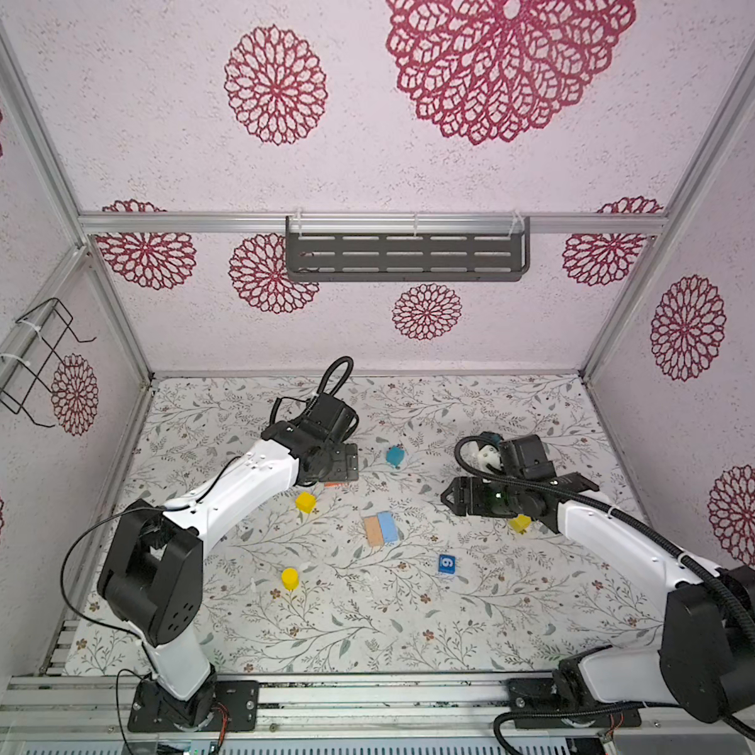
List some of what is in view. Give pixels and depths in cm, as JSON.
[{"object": "yellow wooden cylinder", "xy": [289, 578], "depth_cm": 86.8}]
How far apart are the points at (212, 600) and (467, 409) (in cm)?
72.2
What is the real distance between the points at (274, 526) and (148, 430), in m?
0.41
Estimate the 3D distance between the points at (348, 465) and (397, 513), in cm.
22.3
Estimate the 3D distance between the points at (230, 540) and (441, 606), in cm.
42.8
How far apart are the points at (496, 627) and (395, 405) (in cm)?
54.8
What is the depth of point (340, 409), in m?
0.70
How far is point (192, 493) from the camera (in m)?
0.52
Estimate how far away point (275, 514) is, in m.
0.98
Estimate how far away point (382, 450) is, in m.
1.09
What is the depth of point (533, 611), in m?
0.85
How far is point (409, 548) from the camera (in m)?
0.93
